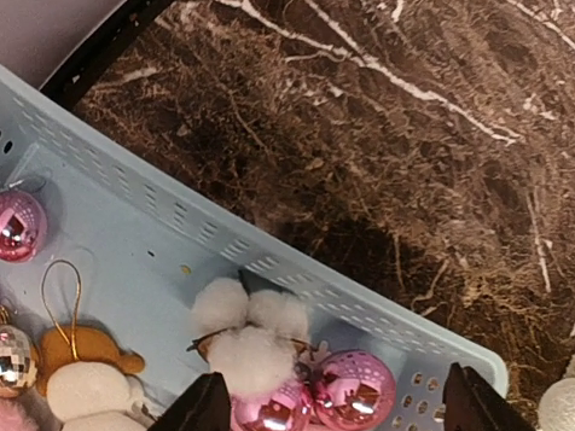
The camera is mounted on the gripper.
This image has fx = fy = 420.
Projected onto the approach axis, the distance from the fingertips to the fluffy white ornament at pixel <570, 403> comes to 0.08 metres.
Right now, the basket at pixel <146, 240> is 0.16 metres from the gripper tips.
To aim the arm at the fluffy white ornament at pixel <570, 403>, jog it 0.17 metres to the right and 0.15 metres down.
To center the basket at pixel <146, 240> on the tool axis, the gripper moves 0.10 metres to the left and 0.03 metres down.
